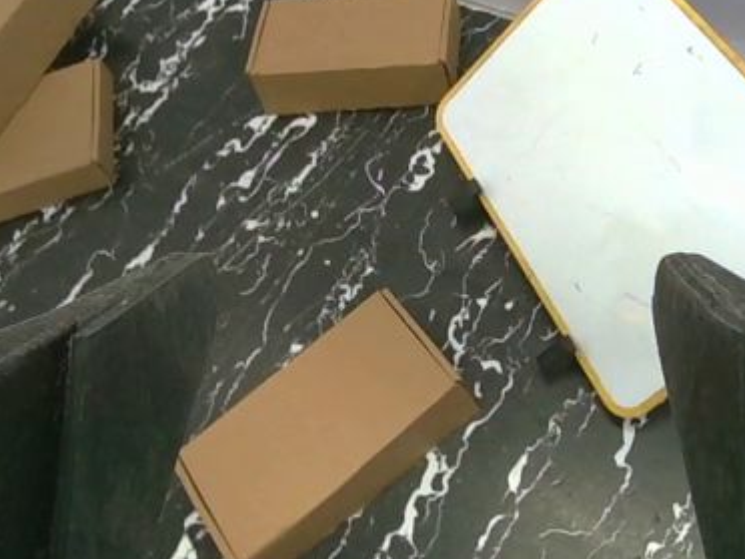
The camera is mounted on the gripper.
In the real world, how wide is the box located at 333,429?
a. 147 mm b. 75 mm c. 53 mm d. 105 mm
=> d.
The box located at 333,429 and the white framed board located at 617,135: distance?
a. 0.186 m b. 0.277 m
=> b.
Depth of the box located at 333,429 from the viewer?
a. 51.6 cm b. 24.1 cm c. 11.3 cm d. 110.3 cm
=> a.
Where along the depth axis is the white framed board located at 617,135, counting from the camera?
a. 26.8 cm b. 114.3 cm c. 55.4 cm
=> c.
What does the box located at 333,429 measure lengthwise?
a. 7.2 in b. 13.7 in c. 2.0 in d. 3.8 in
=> a.
